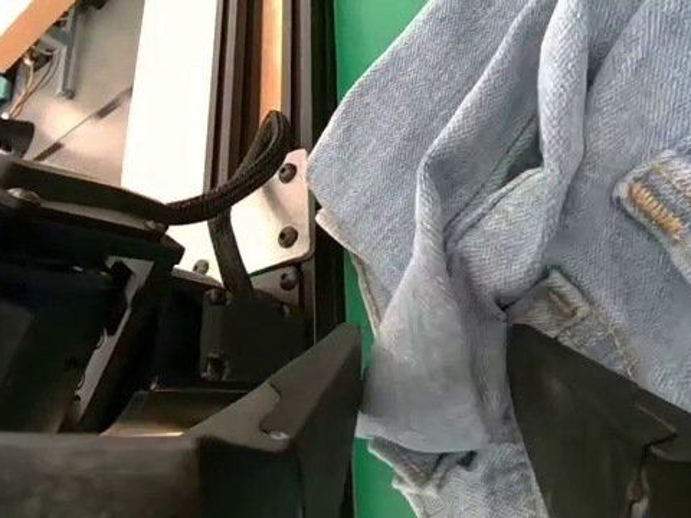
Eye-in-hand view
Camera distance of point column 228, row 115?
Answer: 25.1 centimeters.
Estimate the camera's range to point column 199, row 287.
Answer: I'd estimate 14.4 centimeters.
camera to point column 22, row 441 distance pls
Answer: Close to 3.8 centimeters.
